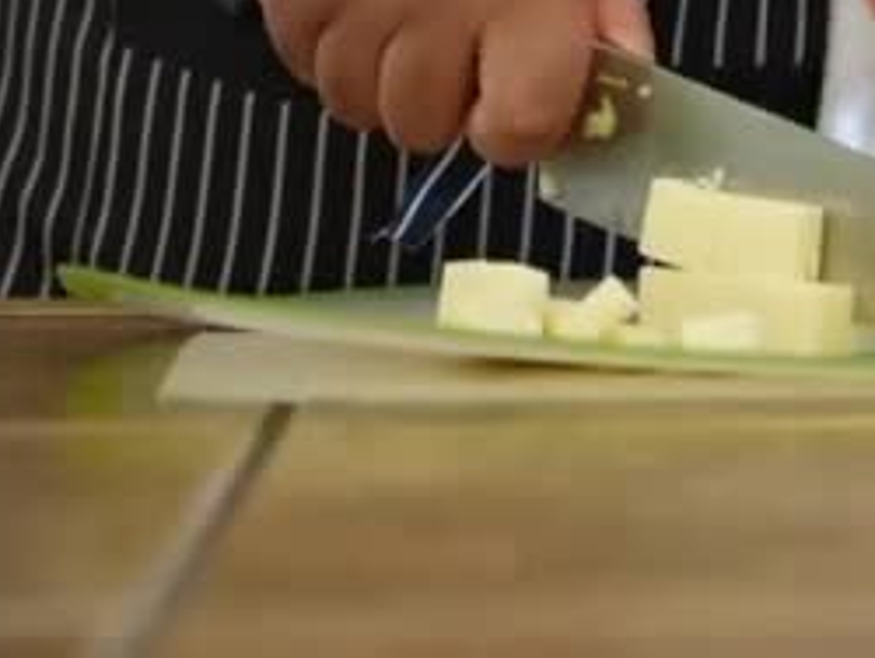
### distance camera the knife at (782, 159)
about 140 cm

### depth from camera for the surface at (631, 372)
about 128 cm

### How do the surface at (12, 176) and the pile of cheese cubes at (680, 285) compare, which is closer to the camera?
the pile of cheese cubes at (680, 285)

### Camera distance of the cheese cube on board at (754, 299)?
about 134 cm

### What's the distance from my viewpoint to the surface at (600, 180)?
about 142 cm

